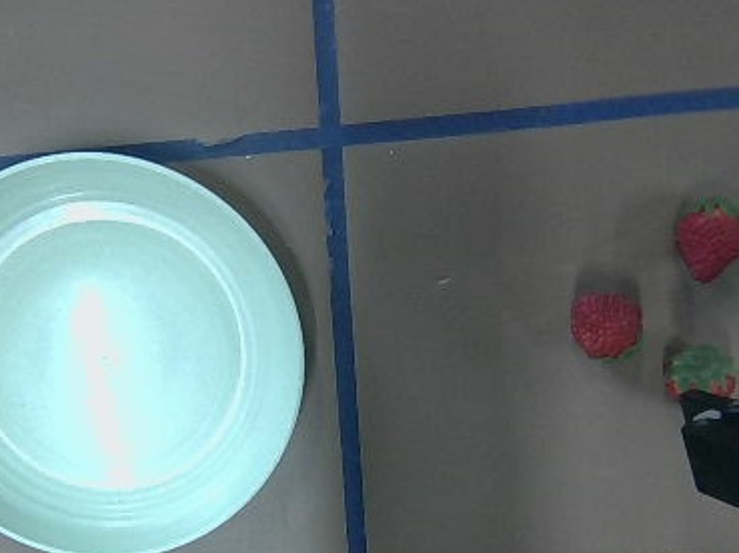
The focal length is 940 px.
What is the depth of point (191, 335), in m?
0.458
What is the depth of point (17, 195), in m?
0.432
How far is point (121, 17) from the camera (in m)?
0.431
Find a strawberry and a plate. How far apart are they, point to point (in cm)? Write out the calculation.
Strawberry: pixel (711, 233), depth ≈ 42.4 cm
Plate: pixel (97, 345), depth ≈ 46.1 cm
Offset in the image plane ≈ 28.9 cm
Depth offset = 46.1 − 42.4 = 3.7 cm
Distance = √(offset in the image plane² + depth offset²) = √(28.9² + 3.7²) = 29.1 cm
